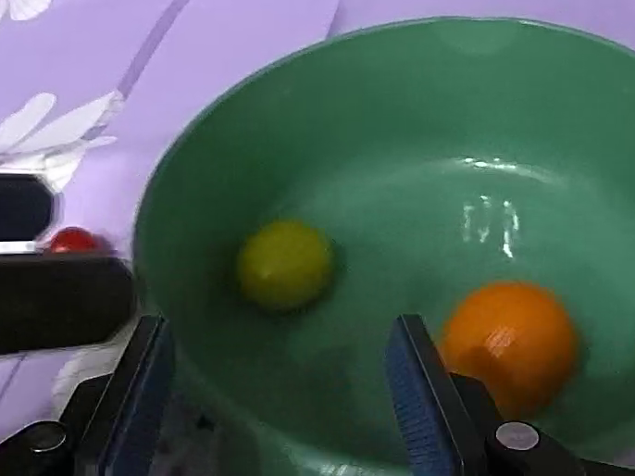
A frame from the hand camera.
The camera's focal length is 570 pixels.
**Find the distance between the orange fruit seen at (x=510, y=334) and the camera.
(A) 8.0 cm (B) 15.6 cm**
B

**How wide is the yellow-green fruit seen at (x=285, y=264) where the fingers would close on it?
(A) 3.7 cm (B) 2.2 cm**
A

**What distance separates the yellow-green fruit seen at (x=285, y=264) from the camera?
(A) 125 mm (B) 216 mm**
B

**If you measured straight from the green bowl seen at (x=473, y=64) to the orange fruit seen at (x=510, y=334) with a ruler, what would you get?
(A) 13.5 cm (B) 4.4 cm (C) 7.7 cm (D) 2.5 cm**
A

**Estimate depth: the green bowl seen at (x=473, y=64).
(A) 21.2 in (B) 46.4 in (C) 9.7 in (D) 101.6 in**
C

